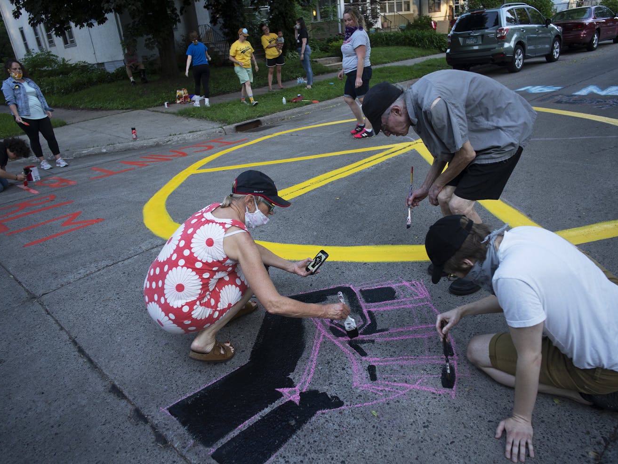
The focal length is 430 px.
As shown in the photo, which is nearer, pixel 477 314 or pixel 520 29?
pixel 477 314

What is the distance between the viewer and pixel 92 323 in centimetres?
334

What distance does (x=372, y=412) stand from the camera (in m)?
2.34

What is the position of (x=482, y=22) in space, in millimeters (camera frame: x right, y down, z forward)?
(5338, -6416, 13049)

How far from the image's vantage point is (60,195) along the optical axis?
21.2 ft

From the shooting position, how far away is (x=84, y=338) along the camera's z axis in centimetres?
317

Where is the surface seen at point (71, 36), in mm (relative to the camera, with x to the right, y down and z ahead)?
(-12494, -10272, 22785)

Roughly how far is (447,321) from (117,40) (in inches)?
878

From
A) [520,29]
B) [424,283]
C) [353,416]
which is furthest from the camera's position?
[520,29]

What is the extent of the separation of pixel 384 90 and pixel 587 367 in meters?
1.92

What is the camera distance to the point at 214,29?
21.6 meters

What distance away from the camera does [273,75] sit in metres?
15.8

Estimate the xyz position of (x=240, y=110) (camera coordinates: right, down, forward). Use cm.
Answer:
(-176, -314, 1113)

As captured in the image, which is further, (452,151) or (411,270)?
(411,270)

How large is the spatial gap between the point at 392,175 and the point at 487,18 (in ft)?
33.3

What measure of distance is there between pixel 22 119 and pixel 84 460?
7.25 m

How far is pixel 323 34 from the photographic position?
27379 mm

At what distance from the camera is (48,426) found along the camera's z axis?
96.5 inches

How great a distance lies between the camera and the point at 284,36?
60.2 ft

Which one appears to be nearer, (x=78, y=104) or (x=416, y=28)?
(x=78, y=104)

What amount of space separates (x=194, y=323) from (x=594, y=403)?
2.29m

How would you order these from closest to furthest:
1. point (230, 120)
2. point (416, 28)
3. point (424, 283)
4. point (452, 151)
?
point (452, 151) < point (424, 283) < point (230, 120) < point (416, 28)

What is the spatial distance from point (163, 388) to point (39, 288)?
199cm
